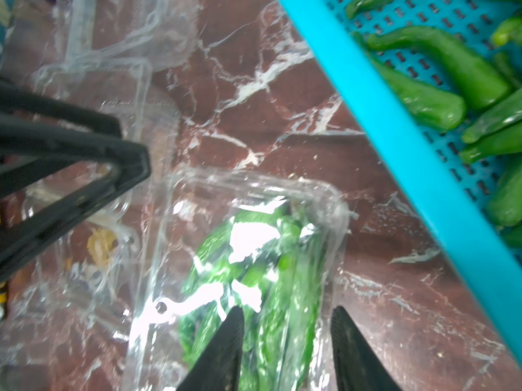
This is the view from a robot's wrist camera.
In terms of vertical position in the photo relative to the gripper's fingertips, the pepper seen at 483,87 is further up.
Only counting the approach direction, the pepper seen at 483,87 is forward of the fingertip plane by 82 mm.
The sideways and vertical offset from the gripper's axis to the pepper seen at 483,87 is 117 mm to the right and 82 mm up.
